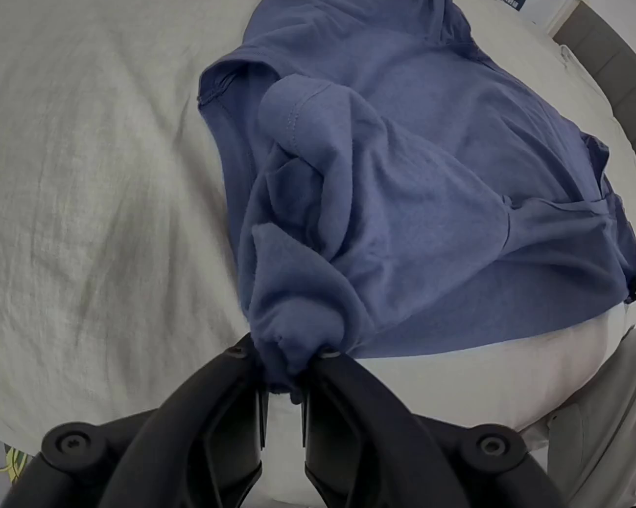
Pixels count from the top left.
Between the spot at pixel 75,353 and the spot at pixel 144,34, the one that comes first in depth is the spot at pixel 75,353.
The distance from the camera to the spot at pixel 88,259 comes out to 10.4 centimetres.
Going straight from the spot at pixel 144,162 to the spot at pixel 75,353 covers 10.6 centimetres.
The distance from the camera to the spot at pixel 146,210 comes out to 11.8 centimetres.
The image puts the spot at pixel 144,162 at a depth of 12.3 centimetres.
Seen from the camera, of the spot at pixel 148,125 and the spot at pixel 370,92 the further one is the spot at pixel 370,92.
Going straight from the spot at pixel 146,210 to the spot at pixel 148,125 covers 5.6 centimetres.
